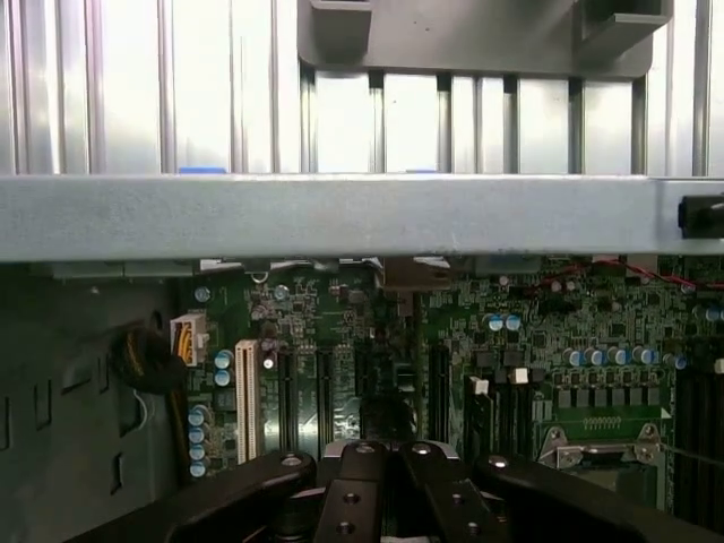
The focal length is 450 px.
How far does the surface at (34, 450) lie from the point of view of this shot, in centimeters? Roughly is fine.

13

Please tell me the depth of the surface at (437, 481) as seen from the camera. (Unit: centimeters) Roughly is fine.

9

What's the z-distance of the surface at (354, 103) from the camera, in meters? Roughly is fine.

0.26

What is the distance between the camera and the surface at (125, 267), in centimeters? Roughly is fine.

13

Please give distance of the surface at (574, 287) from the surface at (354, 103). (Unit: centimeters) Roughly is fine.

16

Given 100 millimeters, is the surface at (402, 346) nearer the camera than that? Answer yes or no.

no

